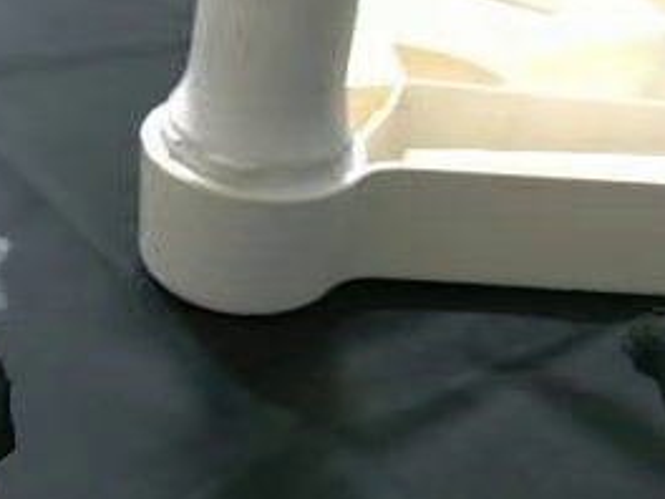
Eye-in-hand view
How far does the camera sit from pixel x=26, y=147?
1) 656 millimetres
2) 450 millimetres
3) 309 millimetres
3
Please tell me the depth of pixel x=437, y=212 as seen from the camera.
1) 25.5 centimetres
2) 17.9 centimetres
1
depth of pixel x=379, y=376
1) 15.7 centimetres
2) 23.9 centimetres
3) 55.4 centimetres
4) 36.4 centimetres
2
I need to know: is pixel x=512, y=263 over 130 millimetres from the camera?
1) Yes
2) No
1
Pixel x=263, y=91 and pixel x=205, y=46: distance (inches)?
0.6 inches.
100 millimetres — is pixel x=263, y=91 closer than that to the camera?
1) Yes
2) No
2
